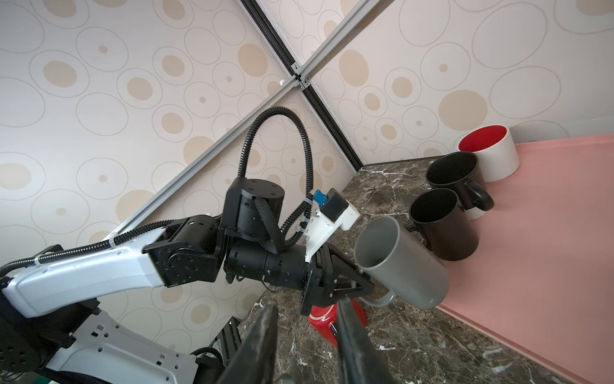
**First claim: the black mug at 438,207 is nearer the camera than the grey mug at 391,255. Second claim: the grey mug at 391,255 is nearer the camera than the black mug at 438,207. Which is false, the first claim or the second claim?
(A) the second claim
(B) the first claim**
(B) the first claim

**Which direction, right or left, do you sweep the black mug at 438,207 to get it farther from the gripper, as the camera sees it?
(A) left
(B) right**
(B) right

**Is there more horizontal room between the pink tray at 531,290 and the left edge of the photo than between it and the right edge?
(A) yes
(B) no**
(A) yes

